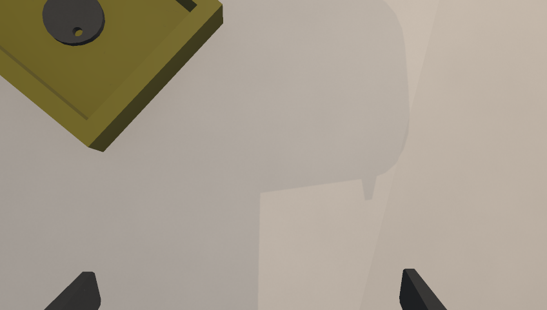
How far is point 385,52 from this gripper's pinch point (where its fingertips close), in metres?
0.123

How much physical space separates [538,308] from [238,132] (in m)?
0.164

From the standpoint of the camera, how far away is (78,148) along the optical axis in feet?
0.490

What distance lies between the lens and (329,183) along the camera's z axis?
0.529ft

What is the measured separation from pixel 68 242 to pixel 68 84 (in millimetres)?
65

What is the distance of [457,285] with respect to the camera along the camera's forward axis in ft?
0.539

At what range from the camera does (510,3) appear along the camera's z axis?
18.4 cm

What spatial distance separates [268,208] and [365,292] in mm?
58

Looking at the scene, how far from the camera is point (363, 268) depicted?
0.522ft

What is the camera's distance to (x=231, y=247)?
0.502 ft

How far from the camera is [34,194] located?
5.72 inches

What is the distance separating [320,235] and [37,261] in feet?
0.384

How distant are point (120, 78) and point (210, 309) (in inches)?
4.12

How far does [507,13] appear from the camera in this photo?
0.600 ft

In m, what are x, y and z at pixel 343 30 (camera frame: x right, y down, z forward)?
(0.033, -0.060, 0.170)

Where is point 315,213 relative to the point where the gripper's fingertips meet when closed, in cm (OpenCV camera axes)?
(2.7, -1.8, 3.8)

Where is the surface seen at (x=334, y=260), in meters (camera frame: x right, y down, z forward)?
(0.027, 0.047, 0.158)

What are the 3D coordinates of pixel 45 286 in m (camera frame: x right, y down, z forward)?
(-0.091, 0.052, 0.142)

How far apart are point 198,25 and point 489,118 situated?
0.474ft

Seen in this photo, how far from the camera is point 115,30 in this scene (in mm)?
153
